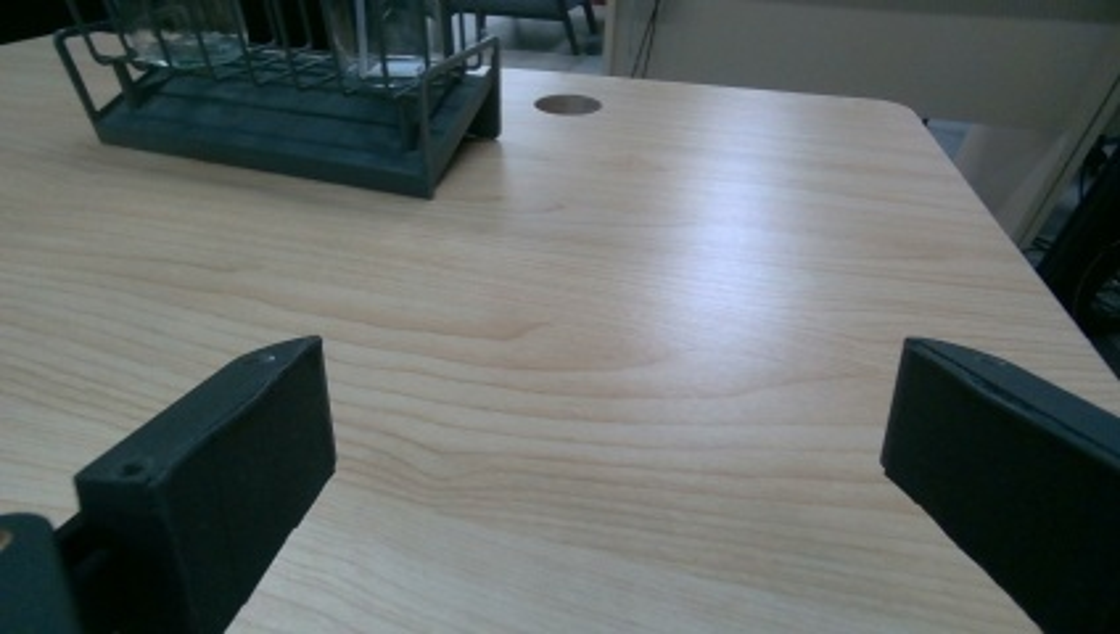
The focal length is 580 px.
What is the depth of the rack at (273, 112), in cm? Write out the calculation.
True size ~ 24.7 cm
Edge pixels: (66, 71), (498, 110)
Size in the image = sqrt((498 - 66)**2 + (110 - 71)**2) = 434 px
Distance = focal length * true size / size in the image = 580 * 24.7 / 434 = 33.0 cm
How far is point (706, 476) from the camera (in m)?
0.162
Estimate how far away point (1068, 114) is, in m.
1.351
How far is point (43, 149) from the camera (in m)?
0.342
